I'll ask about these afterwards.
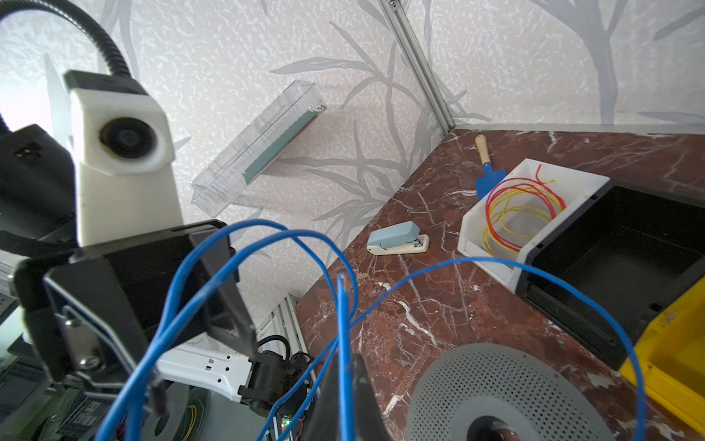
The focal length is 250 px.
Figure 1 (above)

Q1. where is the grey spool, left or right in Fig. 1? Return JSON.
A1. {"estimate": "right"}

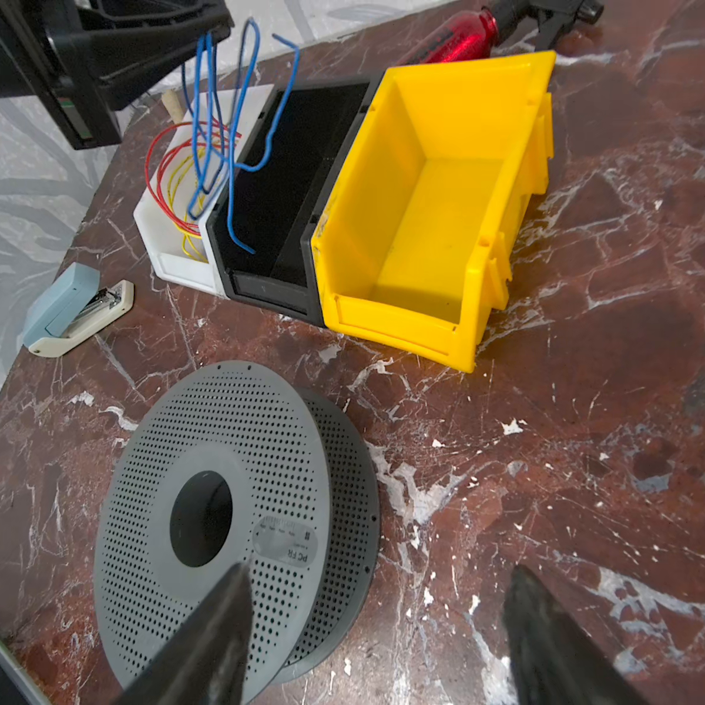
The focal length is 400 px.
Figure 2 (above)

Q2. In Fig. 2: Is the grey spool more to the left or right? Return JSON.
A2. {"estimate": "left"}

